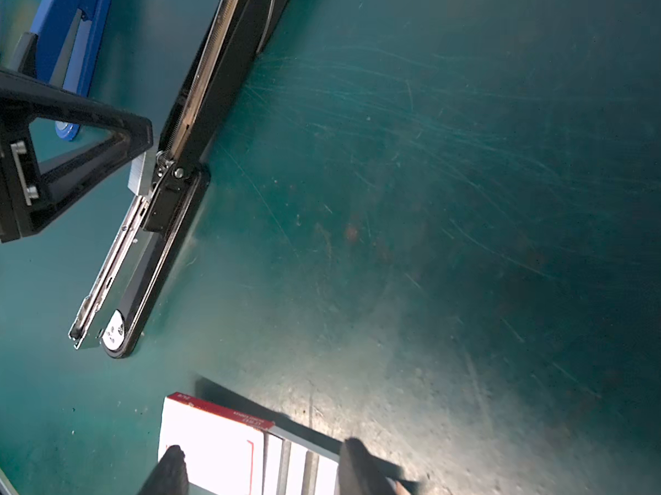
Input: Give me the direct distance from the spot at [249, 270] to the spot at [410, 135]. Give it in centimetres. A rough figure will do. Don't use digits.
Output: Eleven centimetres
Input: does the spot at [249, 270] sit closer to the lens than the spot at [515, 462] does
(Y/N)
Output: N
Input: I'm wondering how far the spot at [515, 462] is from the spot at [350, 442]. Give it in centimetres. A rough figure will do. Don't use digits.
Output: Nine centimetres
